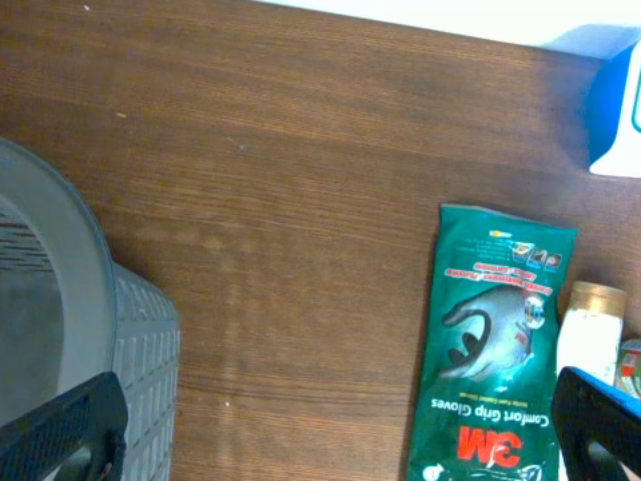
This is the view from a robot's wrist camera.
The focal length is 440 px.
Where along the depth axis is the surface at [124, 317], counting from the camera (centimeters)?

It's 21.7 cm away.

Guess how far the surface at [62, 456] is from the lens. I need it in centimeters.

That's 7.6 cm.

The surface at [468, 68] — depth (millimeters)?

Estimated at 482 mm.

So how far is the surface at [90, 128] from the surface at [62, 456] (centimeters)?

Just about 45.2 cm.

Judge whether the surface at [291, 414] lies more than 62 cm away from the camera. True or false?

false

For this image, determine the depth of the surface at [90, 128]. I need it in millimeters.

The surface at [90, 128] sits about 456 mm away.

